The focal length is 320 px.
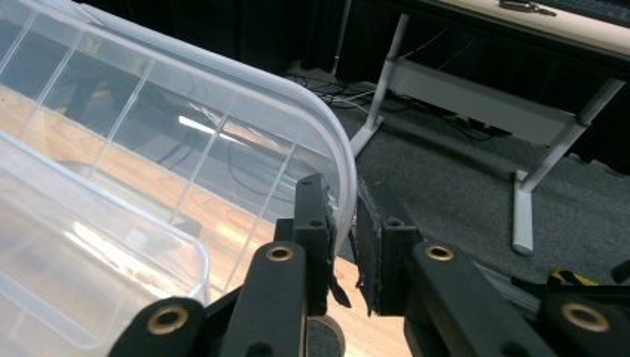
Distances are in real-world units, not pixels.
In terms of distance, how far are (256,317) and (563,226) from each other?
1.67 m

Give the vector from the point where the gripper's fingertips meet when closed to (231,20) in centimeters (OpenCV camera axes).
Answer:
(-33.5, -62.6, 114.6)

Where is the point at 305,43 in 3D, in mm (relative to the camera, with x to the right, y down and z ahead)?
(-52, -780, 1870)

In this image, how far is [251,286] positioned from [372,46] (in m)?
1.89

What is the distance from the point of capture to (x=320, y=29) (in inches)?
71.36

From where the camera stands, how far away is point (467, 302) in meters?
0.06

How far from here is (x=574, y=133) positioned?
1.19 meters

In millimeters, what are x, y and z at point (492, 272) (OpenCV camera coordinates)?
(624, 331, 1124)

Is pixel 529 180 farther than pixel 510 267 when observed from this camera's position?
Yes

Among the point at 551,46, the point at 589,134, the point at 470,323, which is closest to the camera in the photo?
the point at 470,323

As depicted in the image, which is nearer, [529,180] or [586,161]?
[529,180]

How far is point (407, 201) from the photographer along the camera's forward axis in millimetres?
1323

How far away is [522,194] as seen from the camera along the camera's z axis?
1398 mm

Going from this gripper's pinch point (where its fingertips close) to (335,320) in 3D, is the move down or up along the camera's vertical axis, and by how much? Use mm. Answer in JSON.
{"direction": "down", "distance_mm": 116}

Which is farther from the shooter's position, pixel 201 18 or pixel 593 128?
pixel 593 128

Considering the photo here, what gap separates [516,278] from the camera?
3.694 ft

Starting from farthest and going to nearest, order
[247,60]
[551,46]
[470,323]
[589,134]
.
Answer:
[589,134] > [247,60] > [551,46] > [470,323]

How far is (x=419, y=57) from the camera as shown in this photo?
5.041ft

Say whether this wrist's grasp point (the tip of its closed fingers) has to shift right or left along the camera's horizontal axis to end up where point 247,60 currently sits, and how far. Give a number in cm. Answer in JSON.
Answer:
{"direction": "left", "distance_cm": 31.2}

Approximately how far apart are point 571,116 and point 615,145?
643 millimetres

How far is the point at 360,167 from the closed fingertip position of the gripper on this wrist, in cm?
133.2

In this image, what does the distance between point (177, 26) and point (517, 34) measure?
48.50 inches

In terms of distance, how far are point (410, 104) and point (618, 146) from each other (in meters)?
1.02

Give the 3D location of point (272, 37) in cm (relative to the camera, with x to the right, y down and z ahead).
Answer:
(-20.5, -69.1, 158.5)

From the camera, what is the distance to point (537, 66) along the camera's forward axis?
1.46 m

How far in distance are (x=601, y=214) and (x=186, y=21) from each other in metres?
1.97

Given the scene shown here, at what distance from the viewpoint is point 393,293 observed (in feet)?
0.26
